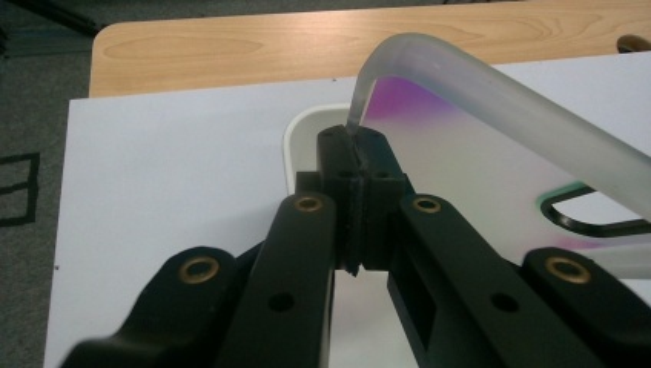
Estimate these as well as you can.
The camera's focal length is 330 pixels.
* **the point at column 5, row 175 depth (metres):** 0.893
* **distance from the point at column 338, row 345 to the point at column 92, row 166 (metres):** 0.205
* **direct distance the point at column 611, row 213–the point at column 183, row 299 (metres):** 0.320
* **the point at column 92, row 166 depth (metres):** 0.231
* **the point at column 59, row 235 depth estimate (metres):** 0.211
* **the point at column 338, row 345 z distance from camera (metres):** 0.202
